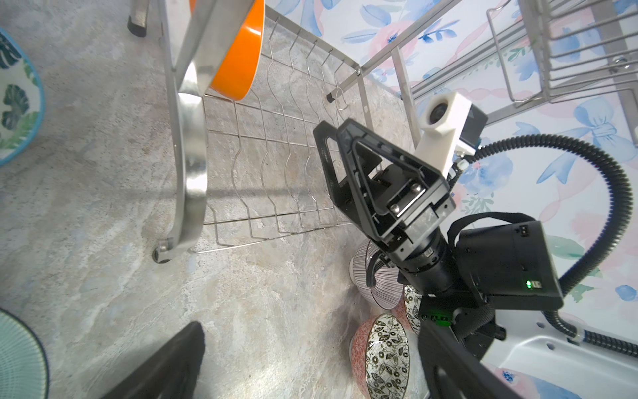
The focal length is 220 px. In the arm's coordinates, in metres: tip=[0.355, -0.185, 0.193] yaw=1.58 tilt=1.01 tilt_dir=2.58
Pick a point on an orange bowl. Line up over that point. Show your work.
Orange bowl: at (231, 83)
Where the gripper would land: (194, 306)
Error right in the picture ≈ -0.020 m (measured parallel to the ground, though from here the point appears right of the landing spot)
Error up in the picture ≈ 0.177 m
Picture right, in the arm's axes = (cos(yaw), sin(yaw)) = (cos(1.58), sin(1.58)) = (-0.009, 1.000)
Picture up, in the arm's axes = (-sin(yaw), cos(yaw)) = (-1.000, -0.009)
Move = error right × picture right + error up × picture up = -0.020 × (-0.009, 1.000) + 0.177 × (-1.000, -0.009) = (-0.177, -0.022) m
Target = tip + move = (0.355, -0.185) + (-0.177, -0.022) = (0.178, -0.207) m
Distance to move = √((-0.177)² + (-0.022)²) = 0.178 m
Lined up already (within 0.02 m)? 0.178 ≥ 0.02, so no
